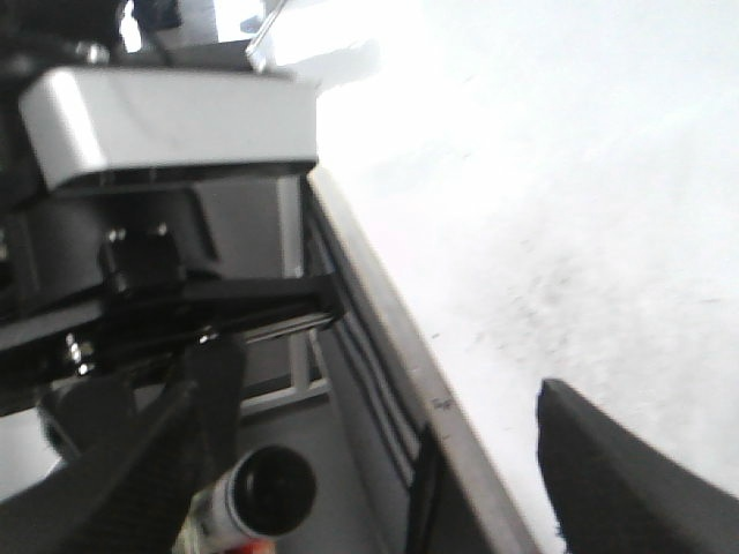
Q1. Give the depth of the surface at [4, 359] relative to the camera. (Unit: cm)
A1. 16.8

Q2. quick q: the surface at [632, 114] under 10 cm from the cam?
A2. No.

Q3. Work out which of the surface at [492, 29] and the surface at [128, 47] is closer to the camera.
A3. surface at [128, 47]

Q4. Judging by depth only, is the surface at [148, 499] nearer to the viewer than the surface at [224, 453]?
A4. Yes.

Q5. How far is the surface at [148, 499] from the surface at [4, 359]? (Unit: cm)
A5. 11.2

